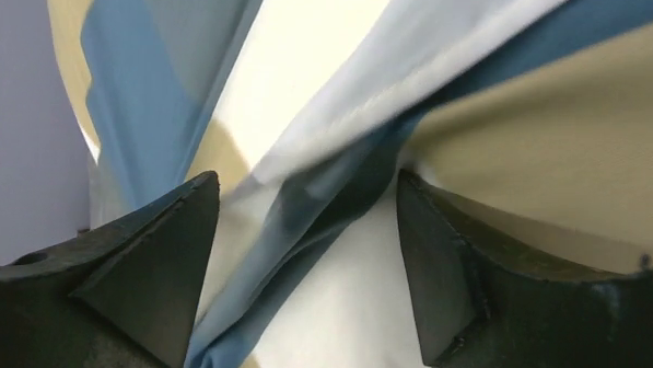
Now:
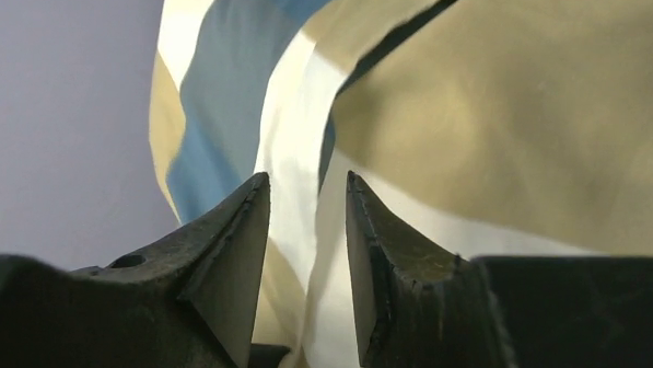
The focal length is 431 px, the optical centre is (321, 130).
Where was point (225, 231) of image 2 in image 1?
on the gripper
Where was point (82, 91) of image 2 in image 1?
out of view
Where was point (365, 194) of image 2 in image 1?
on the gripper
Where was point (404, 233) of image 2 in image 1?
on the gripper
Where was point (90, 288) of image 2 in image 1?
on the gripper
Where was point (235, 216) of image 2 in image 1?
on the gripper
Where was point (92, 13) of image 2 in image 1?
out of view
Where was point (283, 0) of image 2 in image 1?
out of view
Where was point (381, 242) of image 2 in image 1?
on the gripper
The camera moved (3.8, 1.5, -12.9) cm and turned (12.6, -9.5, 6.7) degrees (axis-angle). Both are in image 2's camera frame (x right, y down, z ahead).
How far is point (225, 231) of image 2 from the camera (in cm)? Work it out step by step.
Same point in image 1: it moves with the camera, so can't triangulate
Depth by eye ≈ 9.3 cm
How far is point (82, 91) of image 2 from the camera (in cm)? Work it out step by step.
Same point in image 1: out of view, so can't triangulate
Depth by eye ≈ 77.0 cm
